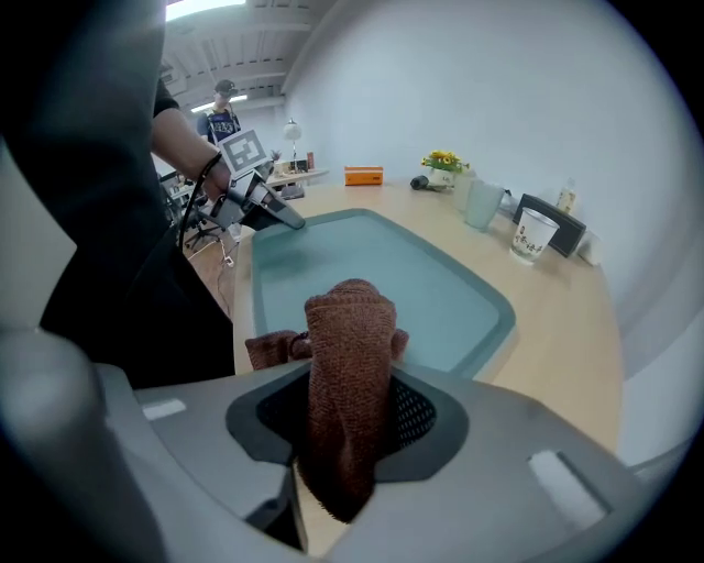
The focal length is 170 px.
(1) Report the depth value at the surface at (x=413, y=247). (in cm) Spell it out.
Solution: Twenty-six centimetres
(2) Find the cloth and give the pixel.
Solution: (x=350, y=330)
